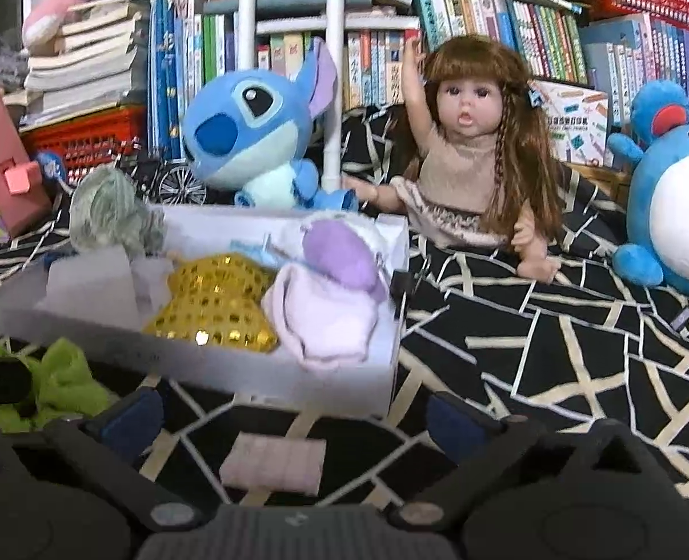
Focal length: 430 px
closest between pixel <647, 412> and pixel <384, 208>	pixel <647, 412>
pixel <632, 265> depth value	0.367m
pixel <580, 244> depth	0.421m
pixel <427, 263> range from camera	0.394m
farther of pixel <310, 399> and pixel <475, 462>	pixel <310, 399>
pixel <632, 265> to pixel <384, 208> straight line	0.284m
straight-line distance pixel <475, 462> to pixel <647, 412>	0.225m
